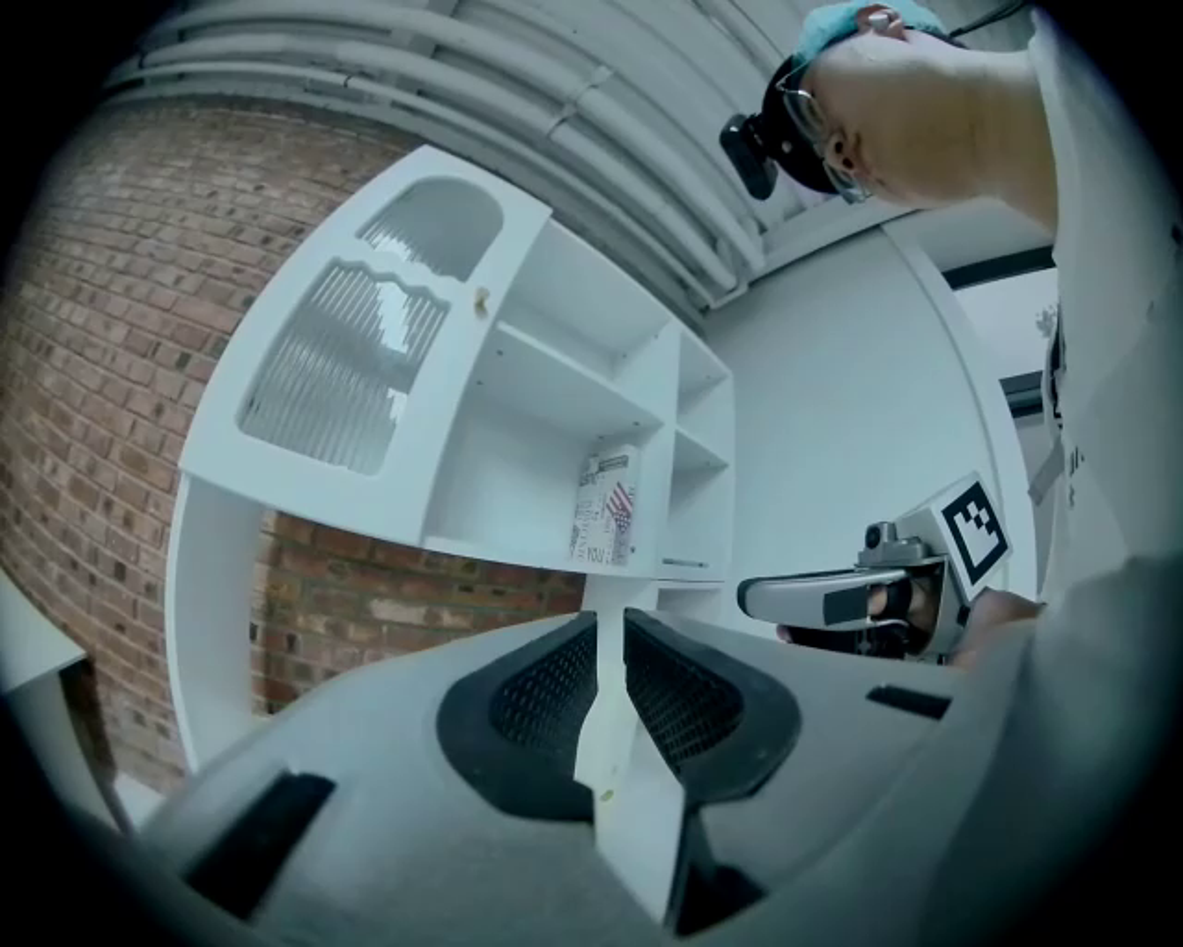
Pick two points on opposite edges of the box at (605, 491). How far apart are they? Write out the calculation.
Real span ~ 26.0 cm
Edges: (599, 566), (610, 448)
Span in pixels = sqrt((610 - 599)**2 + (566 - 448)**2) = 119 px
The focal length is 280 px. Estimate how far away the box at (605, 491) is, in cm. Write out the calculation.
Distance from the camera = focal length * real span / span in pixels = 280 * 26.0 / 119 = 61.2 cm
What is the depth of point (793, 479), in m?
0.869
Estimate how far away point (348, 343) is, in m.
0.243
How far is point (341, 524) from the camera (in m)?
0.219
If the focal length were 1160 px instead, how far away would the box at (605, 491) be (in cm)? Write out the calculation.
Distance from the camera = focal length * real span / span in pixels = 1160 * 26.0 / 119 = 253.4 cm
